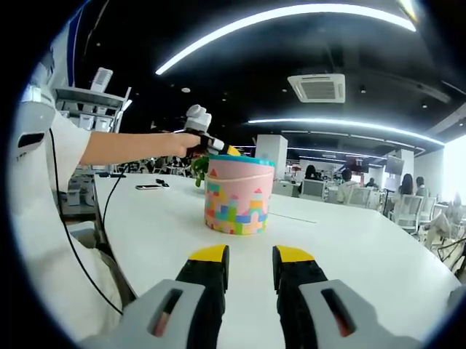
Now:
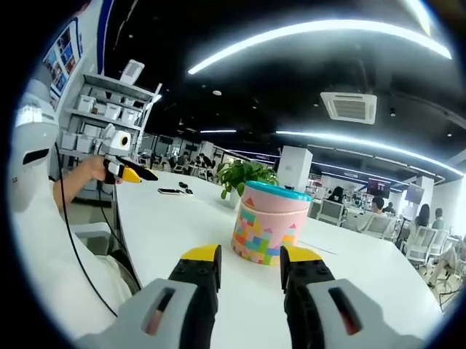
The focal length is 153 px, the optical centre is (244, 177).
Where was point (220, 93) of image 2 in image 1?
[189, 90]
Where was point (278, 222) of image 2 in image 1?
[242, 187]
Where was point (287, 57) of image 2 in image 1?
[251, 47]
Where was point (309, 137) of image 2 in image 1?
[282, 123]
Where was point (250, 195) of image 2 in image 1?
[213, 166]
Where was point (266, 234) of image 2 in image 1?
[232, 201]
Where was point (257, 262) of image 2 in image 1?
[229, 233]
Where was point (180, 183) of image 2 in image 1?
[156, 180]
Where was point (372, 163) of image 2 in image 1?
[349, 142]
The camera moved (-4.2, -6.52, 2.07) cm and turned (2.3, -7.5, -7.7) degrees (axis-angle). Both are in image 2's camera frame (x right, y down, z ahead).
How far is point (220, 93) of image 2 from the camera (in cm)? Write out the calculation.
In image 1: (189, 90)
Lens distortion: too large to triangulate
Depth by eye: about 323.7 cm
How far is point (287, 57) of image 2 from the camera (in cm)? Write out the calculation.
In image 1: (251, 47)
Lens distortion: too large to triangulate
Depth by eye: about 168.4 cm
